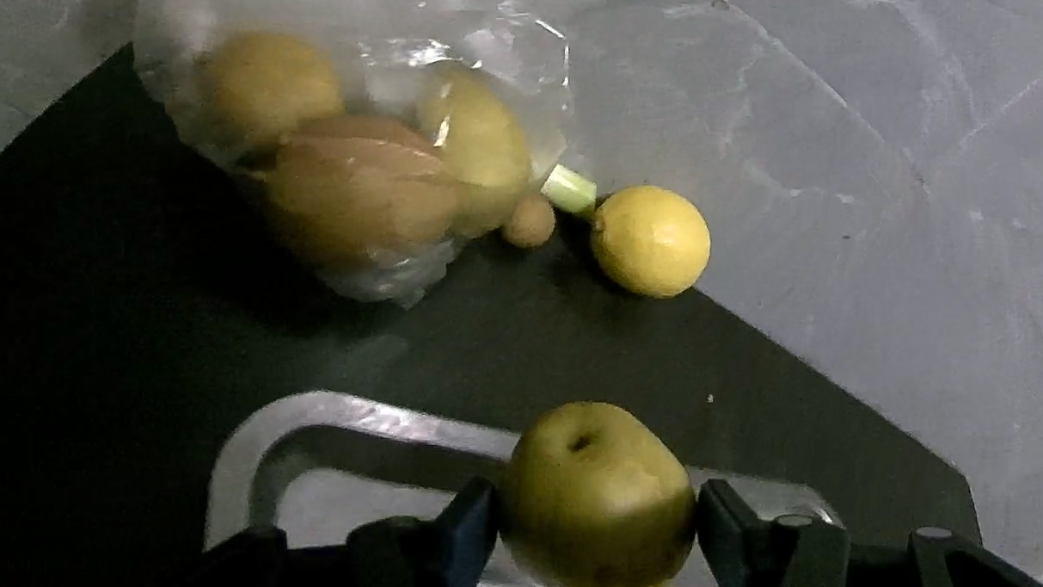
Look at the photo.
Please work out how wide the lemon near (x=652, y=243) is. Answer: Just about 61 mm.
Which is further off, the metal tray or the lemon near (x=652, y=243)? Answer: It's the lemon.
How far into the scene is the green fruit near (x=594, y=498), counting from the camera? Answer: Somewhere near 127 mm.
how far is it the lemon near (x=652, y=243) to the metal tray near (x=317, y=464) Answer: Straight line: 190 mm.
